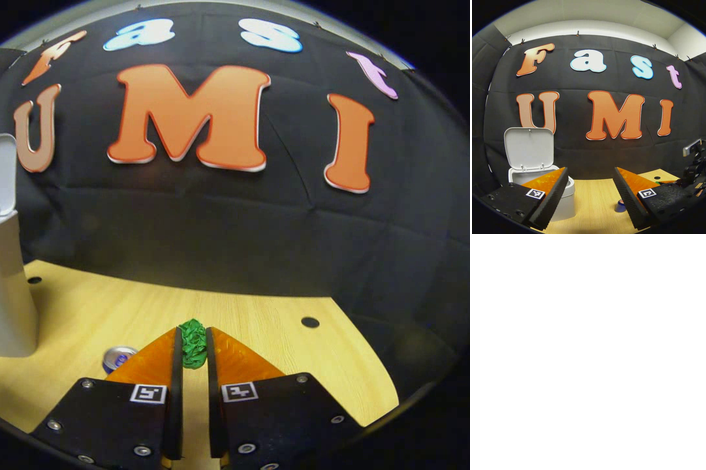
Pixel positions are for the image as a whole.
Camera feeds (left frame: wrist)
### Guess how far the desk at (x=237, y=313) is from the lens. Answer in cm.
Approx. 47.8 cm.

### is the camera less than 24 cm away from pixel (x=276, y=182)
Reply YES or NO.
NO.

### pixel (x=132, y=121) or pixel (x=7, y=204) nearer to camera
Pixel (x=7, y=204).

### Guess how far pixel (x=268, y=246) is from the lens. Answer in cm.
Approx. 50.3 cm.

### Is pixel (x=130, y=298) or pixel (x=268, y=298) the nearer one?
Pixel (x=130, y=298).

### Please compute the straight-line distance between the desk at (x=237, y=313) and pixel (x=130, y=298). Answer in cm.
Approx. 27.1 cm.

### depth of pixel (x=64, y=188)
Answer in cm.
Approx. 40.2 cm.

